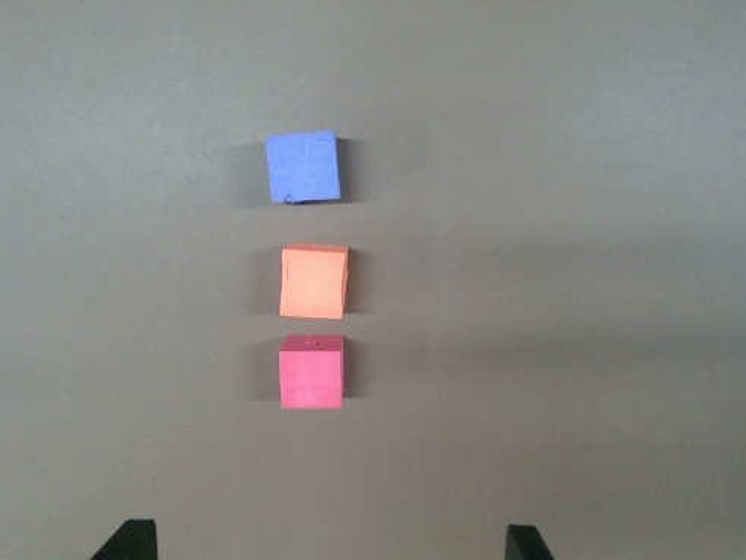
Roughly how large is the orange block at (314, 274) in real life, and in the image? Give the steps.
Physical size: about 6.8 cm
Endpoints: (312, 316), (316, 244)
Size in pixels = sqrt((316 - 312)^2 + (316 - 244)^2) = 72 px
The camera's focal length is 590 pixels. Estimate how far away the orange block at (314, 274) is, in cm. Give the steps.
Depth = focal length * physical size / size in pixels = 590 * 6.8 / 72 = 55.7 cm
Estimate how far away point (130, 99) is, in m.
0.571
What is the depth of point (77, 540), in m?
0.687
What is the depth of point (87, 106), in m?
0.572
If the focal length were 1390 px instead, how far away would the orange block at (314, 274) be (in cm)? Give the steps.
Depth = focal length * physical size / size in pixels = 1390 * 6.8 / 72 = 131.3 cm
